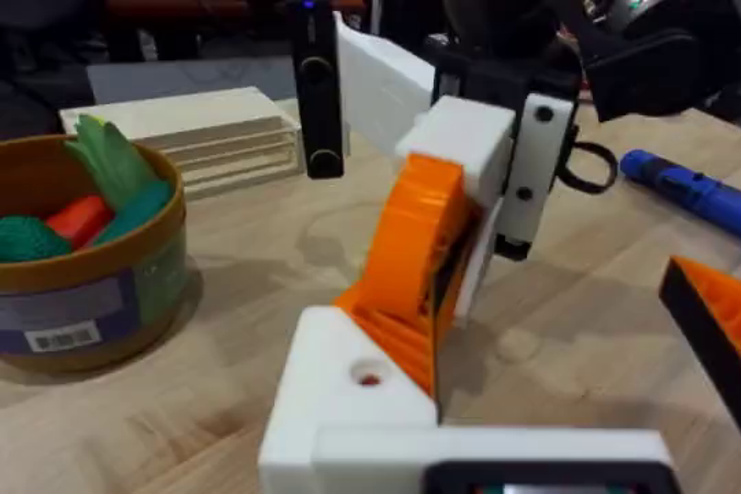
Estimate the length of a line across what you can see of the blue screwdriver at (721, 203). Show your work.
Actual span ≈ 4.4 cm
Edges: (712, 223), (729, 187)
Span in the image = √((729 − 712)² + (223 − 187)²) = 40 px
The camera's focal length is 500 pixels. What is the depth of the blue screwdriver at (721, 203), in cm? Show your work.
Depth = focal length × actual span / span in the image = 500 × 4.4 / 40 = 55.0 cm
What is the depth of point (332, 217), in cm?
47.4
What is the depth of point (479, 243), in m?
0.214
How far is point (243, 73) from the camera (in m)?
1.489
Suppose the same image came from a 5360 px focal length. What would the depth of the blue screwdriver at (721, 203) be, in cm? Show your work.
Depth = focal length × actual span / span in the image = 5360 × 4.4 / 40 = 589.6 cm
